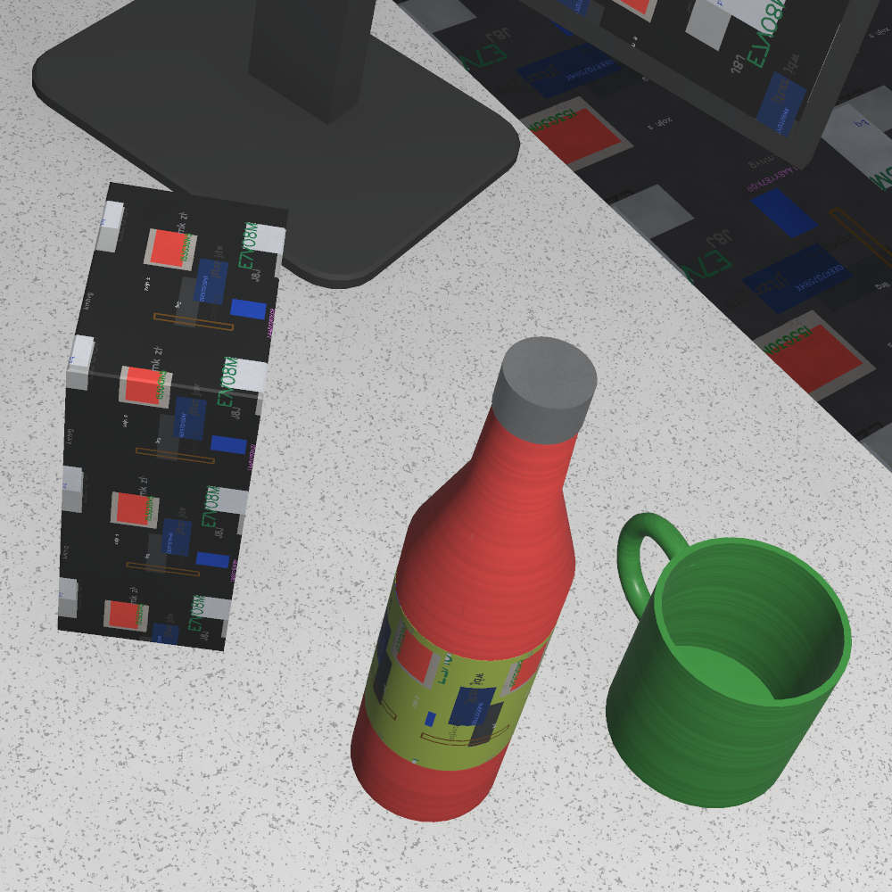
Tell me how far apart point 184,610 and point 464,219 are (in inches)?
11.98

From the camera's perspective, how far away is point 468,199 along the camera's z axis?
0.957 m

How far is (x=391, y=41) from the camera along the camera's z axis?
1037 mm

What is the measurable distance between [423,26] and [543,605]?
5.276 ft

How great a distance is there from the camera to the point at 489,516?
602 mm

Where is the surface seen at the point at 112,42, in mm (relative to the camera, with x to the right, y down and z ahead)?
(-176, -213, 978)

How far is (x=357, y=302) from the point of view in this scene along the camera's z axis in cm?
90.1

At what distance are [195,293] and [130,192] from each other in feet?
0.185

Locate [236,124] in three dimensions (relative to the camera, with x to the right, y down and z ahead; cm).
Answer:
(-10.8, -16.6, 95.4)

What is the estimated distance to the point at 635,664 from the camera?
0.734 meters

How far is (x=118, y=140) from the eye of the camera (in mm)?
931

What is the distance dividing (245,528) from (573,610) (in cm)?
14.6

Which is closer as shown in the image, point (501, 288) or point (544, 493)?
point (544, 493)

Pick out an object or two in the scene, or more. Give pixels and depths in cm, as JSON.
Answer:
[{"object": "bottle", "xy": [476, 597], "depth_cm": 61.7}]

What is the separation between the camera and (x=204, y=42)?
0.991 metres

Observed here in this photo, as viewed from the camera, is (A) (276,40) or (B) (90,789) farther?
(A) (276,40)

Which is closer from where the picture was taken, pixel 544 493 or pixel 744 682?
pixel 544 493

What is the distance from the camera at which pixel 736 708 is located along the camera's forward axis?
0.697 metres
